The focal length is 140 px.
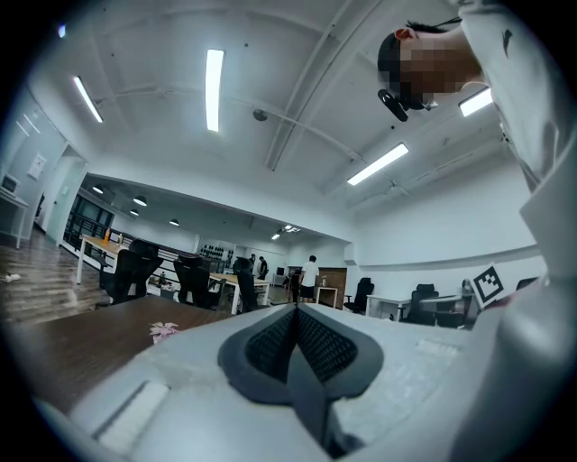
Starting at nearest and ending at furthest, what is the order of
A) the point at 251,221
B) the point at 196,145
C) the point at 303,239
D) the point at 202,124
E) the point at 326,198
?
the point at 202,124 → the point at 196,145 → the point at 326,198 → the point at 251,221 → the point at 303,239

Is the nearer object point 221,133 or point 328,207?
point 221,133

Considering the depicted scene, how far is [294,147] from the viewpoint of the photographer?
234.9cm

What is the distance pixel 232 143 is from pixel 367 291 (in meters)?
4.653

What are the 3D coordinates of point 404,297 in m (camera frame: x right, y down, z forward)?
(2.345, 1.322, 2.164)

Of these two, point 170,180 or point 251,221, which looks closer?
point 170,180

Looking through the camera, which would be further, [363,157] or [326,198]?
[326,198]

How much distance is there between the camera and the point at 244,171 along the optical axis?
277.1 centimetres

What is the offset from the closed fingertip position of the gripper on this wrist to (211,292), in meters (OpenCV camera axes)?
(-1.126, 0.782, 1.550)

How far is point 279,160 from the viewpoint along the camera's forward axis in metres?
2.736

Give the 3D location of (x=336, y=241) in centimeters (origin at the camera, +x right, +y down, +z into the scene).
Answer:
(158.3, 27.2, 453.8)

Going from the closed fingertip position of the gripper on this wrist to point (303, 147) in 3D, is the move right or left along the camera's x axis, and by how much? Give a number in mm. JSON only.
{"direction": "right", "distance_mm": 239}

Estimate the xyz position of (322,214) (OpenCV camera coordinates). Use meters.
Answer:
(0.798, -0.489, 3.372)

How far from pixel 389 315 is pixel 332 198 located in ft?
10.674

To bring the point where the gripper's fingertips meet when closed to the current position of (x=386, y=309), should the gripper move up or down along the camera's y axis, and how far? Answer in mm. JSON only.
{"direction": "down", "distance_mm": 1659}

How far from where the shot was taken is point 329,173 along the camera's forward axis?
2969 millimetres

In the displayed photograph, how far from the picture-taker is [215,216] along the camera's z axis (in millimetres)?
4079

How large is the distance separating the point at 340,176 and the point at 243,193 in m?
2.178

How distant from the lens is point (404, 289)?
2214 mm

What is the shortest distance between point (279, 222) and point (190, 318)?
8.579 feet

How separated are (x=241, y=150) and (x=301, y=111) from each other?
1.655 meters

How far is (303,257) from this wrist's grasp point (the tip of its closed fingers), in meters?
5.425

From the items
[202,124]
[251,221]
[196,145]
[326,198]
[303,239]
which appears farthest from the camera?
[303,239]

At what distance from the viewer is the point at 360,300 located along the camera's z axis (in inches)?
117.73

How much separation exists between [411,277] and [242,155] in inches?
178.50

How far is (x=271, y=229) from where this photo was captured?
475.9cm

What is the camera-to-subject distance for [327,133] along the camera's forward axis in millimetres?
2012
